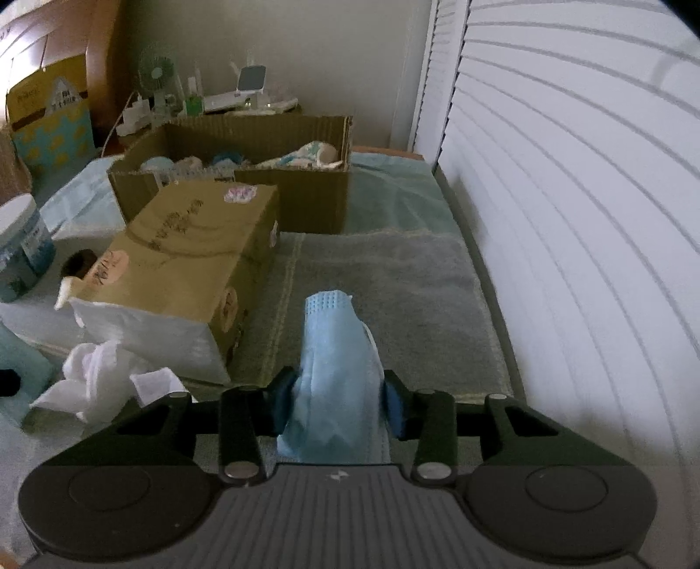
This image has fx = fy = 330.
the spot at pixel [433, 360] observed depth: 7.7 inches
sensor-to-kraft box at [188, 272] distance: 6.0 inches
range to the spot at pixel [436, 194]: 13.7 inches
distance the spot at pixel [241, 506] to the spot at pixel [294, 286]: 7.6 inches
the spot at pixel [156, 196] distance from viewpoint: 8.1 inches
the spot at pixel [446, 408] compared to the spot at pixel [406, 120], nearer: the spot at pixel [446, 408]
shallower of the spot at pixel [294, 286] and the spot at pixel [241, 506]: the spot at pixel [241, 506]
d(the spot at pixel [156, 196], the kraft box at [188, 272]): 4.0 inches
